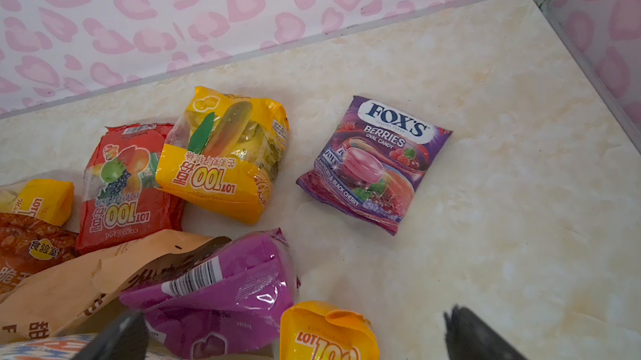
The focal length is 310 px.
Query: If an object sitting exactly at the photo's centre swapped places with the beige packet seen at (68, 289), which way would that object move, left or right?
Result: Left
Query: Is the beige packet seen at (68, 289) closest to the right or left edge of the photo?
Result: Left
